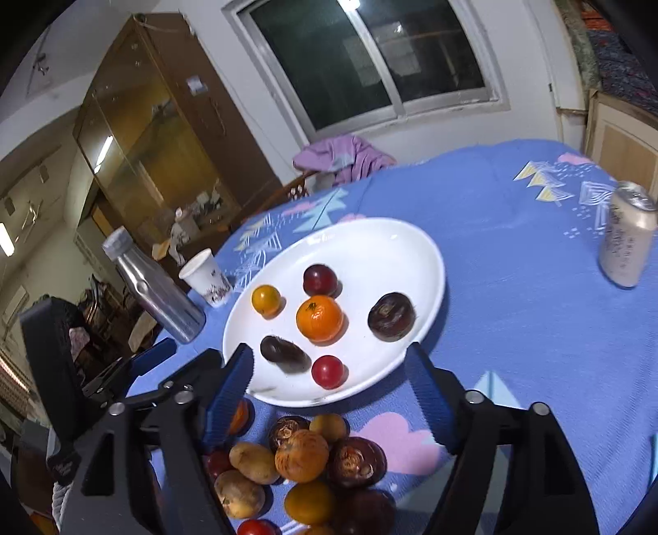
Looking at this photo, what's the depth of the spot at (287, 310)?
~31.1 cm
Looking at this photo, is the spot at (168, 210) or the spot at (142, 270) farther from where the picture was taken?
The spot at (168, 210)
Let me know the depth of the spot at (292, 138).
~125.9 cm
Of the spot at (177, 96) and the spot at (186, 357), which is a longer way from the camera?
The spot at (177, 96)
